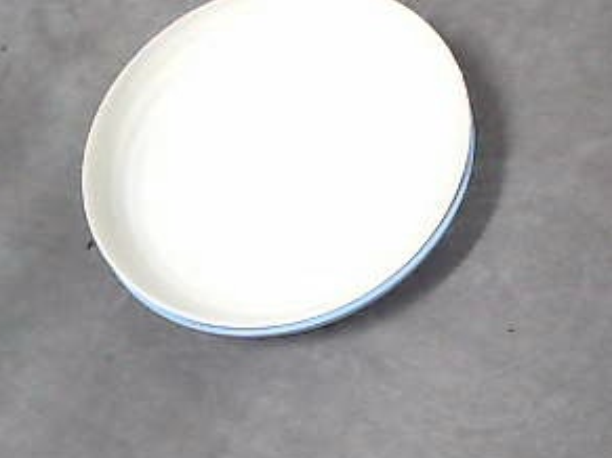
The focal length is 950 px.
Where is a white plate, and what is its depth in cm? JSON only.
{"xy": [278, 150], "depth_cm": 50.6}
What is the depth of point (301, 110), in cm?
51.3
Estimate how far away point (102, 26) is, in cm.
59.9
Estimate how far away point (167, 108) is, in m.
0.54
